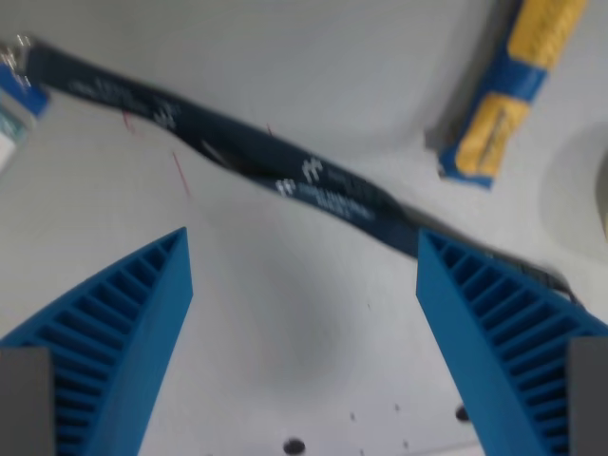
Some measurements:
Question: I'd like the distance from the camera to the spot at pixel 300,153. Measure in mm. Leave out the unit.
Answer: 370

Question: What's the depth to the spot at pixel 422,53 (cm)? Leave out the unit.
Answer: 35.1

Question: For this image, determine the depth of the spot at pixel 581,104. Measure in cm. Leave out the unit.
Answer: 36.3

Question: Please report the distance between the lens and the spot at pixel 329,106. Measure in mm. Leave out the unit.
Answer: 363

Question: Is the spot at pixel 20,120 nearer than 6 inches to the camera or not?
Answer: No.

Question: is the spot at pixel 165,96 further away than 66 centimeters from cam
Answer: No.

